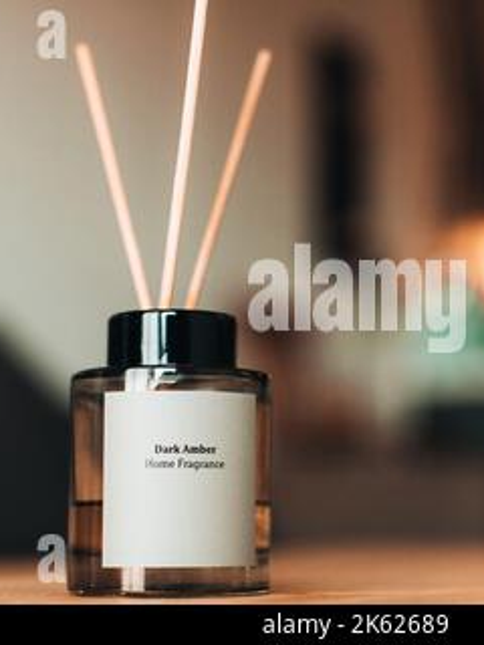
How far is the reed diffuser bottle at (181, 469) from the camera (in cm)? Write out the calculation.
Edge pixels: (168, 308), (168, 596)
Physical size: about 9.5 cm
Apparent size = 596 - 308 = 288 px
Focal length: about 2190 px
Distance = focal length * physical size / apparent size = 2190 * 9.5 / 288 = 72.2 cm
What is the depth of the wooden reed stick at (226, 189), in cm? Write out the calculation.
Edge pixels: (267, 48), (187, 307)
Physical size: about 9.3 cm
Apparent size = sqrt((267 - 187)^2 + (307 - 48)^2) = 271 px
Distance = focal length * physical size / apparent size = 2190 * 9.3 / 271 = 75.2 cm
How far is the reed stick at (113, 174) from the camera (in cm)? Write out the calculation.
Edge pixels: (80, 41), (147, 307)
Physical size: about 9.6 cm
Apparent size = sqrt((147 - 80)^2 + (307 - 41)^2) = 274 px
Distance = focal length * physical size / apparent size = 2190 * 9.6 / 274 = 76.7 cm
